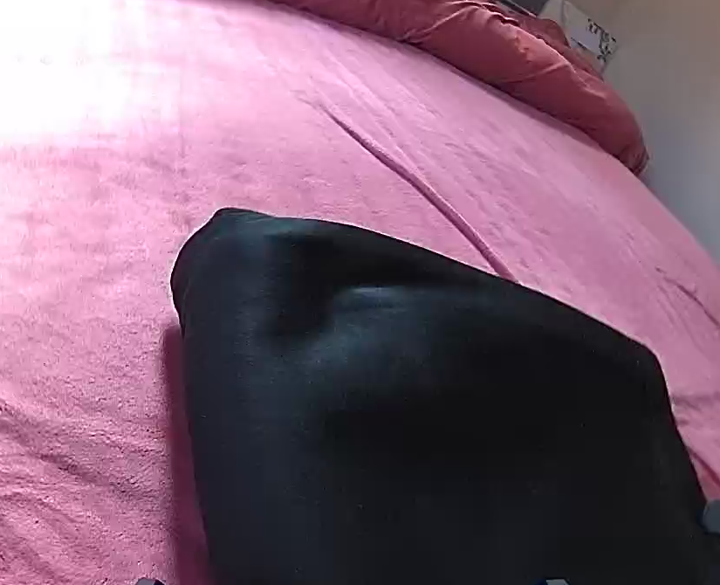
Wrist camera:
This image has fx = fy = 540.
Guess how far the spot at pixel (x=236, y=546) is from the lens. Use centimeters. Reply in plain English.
Along the camera's viewing axis, the spot at pixel (x=236, y=546) is 13.9 centimeters out.
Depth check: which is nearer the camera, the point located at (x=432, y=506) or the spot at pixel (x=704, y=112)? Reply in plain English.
Comparing the point located at (x=432, y=506) with the spot at pixel (x=704, y=112), the nearer to the camera is the point located at (x=432, y=506).
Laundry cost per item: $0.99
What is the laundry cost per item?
$0.99
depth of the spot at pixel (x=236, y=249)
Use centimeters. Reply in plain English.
The spot at pixel (x=236, y=249) sits 20.9 centimeters from the camera.
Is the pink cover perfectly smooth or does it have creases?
It has creases
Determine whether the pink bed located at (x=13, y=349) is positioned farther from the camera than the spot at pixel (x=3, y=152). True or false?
false
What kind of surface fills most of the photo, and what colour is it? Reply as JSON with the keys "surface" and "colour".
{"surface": "bed", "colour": "pink"}
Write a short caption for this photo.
Dark fabric on a pink bed
